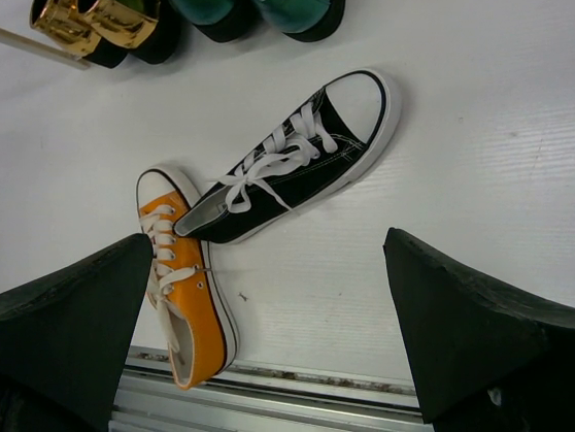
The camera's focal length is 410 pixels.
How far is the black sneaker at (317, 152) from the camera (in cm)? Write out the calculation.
Actual size ≈ 23.9 cm
Edges: (218, 243), (394, 83)
Size in the image = √((394 − 218)² + (243 − 83)²) = 238 px
Depth = focal length × actual size / size in the image = 410 × 23.9 / 238 = 41.2 cm
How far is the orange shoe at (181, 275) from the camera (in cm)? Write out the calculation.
Actual size ≈ 24.0 cm
Edges: (152, 167), (209, 378)
Size in the image = √((209 − 152)² + (378 − 167)²) = 219 px
Depth = focal length × actual size / size in the image = 410 × 24.0 / 219 = 44.9 cm
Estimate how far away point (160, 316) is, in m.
0.428
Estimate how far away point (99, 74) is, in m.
0.584
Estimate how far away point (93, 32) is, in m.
0.468
